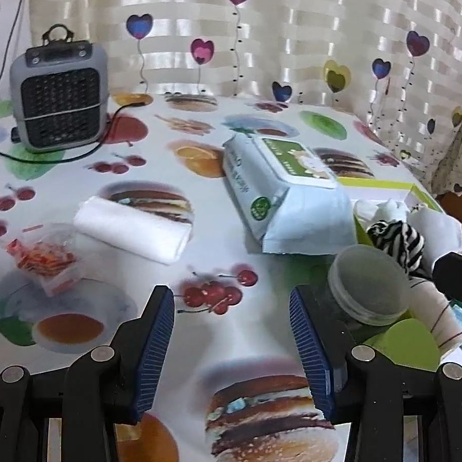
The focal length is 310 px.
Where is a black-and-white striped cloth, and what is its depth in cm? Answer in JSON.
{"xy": [399, 239], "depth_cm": 25.0}
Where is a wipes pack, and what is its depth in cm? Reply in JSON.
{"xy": [294, 207], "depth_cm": 26.6}
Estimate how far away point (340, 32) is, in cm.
55.6
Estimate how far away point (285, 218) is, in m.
0.264
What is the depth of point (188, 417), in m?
0.175
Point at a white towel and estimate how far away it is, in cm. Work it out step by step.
Position in the image: (153, 237)
Edge pixels: (125, 250), (137, 208)
Size in pixels = sqrt((137 - 125)^2 + (250 - 208)^2) = 44 px
Actual size ≈ 3.9 cm
Depth = focal length * actual size / size in pixels = 310 * 3.9 / 44 = 27.5 cm
